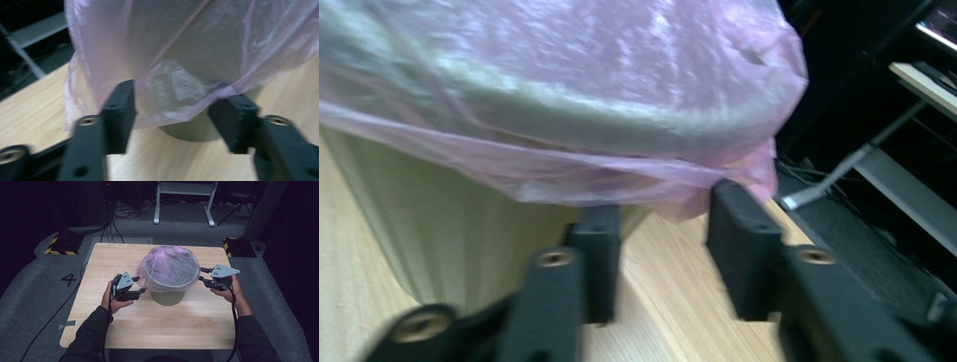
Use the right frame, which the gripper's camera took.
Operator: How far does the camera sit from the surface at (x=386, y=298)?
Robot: 20.0 cm
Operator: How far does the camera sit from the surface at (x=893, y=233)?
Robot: 175.5 cm
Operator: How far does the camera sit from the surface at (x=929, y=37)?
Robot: 131.5 cm
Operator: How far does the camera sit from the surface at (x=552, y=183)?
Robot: 8.7 cm
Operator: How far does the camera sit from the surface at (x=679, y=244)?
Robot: 32.4 cm
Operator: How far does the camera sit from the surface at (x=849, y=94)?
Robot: 142.1 cm
